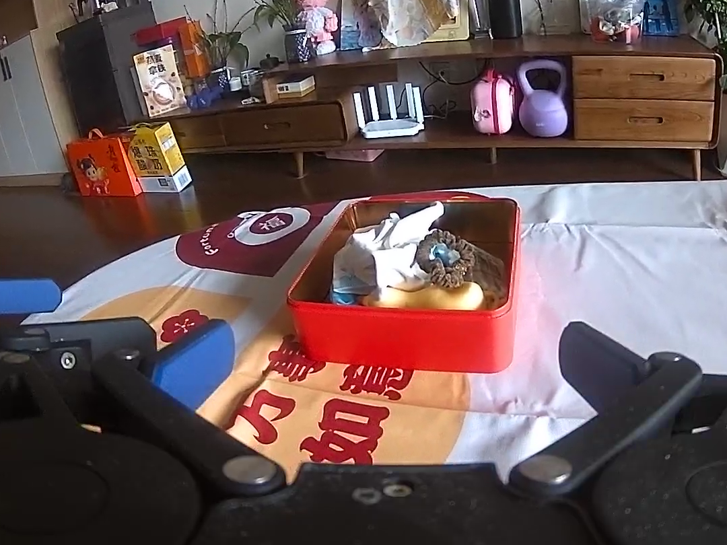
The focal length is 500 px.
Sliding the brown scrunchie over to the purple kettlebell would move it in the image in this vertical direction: up.
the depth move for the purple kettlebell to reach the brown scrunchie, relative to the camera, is closer
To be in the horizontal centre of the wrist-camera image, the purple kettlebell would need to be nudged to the left.
